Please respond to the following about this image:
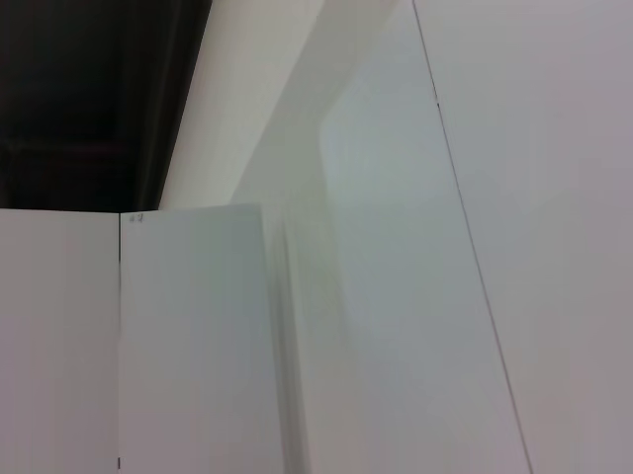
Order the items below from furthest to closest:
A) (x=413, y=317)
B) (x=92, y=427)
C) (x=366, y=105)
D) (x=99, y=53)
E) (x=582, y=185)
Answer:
(x=99, y=53) > (x=92, y=427) > (x=366, y=105) > (x=413, y=317) > (x=582, y=185)

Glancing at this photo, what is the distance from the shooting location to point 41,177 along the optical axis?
12.761 feet

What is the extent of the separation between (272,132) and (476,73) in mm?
870

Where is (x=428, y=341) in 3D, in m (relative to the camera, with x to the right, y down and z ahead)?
(0.145, 0.141, 0.824)

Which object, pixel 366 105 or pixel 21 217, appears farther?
pixel 21 217

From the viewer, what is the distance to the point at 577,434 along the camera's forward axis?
58.9 cm

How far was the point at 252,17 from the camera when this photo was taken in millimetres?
1749

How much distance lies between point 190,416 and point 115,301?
33.3 cm

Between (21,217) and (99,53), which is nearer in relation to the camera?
(21,217)

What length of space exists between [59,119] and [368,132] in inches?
133.52

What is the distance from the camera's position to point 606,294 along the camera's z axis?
1.840 ft

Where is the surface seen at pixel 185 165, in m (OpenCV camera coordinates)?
(-0.648, -0.346, 2.820)

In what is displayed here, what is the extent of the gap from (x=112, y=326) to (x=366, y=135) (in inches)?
32.10

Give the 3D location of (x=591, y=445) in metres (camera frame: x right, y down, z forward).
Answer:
(0.254, 0.196, 0.572)

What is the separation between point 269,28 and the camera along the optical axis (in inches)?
62.13

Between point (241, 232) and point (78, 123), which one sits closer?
point (241, 232)

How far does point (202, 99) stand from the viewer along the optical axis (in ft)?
8.020

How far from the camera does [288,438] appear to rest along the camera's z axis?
1.380 metres

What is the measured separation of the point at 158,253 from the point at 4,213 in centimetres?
37.7

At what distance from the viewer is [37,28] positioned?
3276 millimetres

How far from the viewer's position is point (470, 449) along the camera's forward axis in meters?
0.739

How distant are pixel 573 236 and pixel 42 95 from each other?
372.2 centimetres

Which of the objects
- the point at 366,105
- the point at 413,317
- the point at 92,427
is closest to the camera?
the point at 413,317
